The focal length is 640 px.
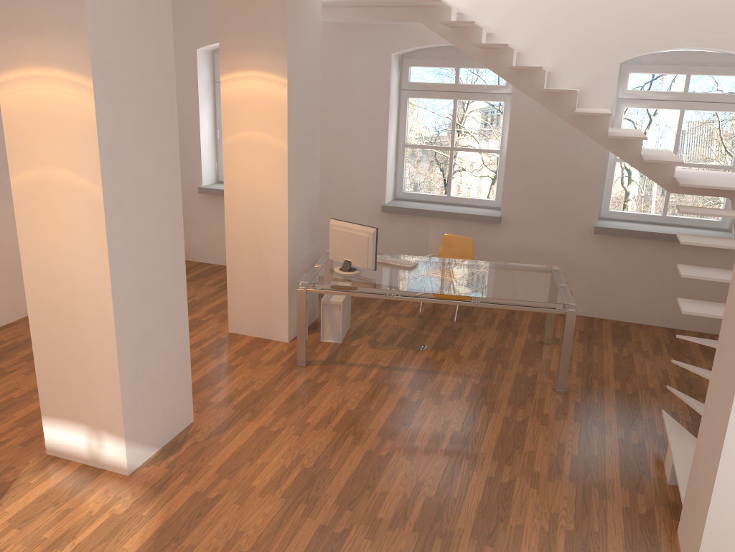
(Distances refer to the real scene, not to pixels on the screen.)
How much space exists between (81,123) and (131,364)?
4.60 ft

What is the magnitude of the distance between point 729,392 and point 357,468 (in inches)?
85.7

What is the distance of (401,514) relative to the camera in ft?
11.9

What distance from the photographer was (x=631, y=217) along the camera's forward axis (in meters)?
6.75

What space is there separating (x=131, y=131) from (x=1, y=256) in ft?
10.7

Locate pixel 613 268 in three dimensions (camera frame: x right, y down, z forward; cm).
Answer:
(256, -8, 663)

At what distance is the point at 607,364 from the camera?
18.6 feet

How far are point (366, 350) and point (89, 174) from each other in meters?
3.09

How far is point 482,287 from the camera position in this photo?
17.3 ft

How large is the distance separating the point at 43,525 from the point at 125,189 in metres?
1.88

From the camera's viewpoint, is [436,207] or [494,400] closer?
[494,400]

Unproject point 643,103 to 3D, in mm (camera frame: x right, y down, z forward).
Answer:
(2785, -1742, 6424)

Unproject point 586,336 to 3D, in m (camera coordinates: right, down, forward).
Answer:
(2.17, 0.60, 6.30)

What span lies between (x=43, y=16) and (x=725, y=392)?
12.4 feet

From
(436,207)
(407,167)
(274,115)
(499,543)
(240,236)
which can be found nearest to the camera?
(499,543)

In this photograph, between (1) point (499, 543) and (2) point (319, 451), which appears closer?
(1) point (499, 543)

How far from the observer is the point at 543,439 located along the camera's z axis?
14.6ft

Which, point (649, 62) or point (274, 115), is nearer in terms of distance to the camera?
point (274, 115)

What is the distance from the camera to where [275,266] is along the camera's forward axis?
5736 millimetres

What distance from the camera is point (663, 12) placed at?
5874mm

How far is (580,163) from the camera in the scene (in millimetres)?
6464

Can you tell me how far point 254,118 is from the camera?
5412 mm

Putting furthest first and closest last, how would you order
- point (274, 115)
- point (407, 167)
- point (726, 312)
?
1. point (407, 167)
2. point (274, 115)
3. point (726, 312)
